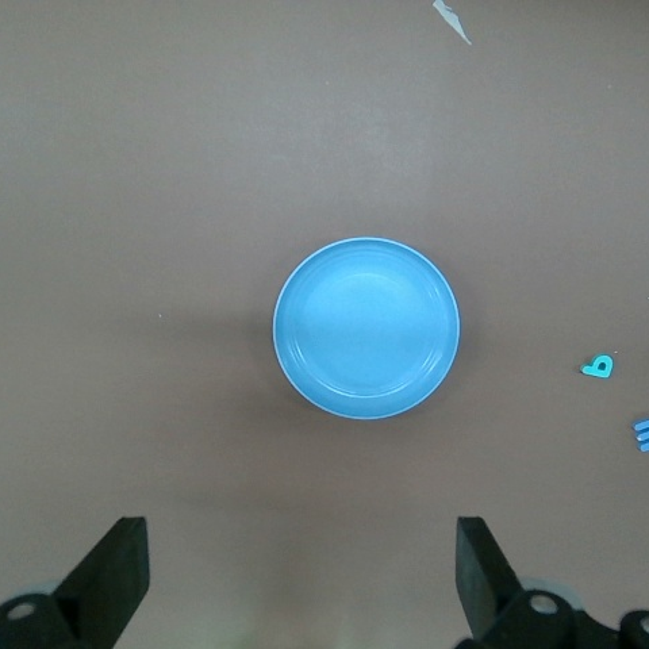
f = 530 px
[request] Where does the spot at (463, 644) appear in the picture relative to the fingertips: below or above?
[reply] below
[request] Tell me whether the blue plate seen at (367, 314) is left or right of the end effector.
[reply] right
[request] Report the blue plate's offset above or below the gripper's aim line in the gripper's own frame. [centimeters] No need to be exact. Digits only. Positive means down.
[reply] -4
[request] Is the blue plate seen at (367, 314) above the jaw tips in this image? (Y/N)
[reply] Y
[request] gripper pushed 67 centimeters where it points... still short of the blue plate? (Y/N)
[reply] N
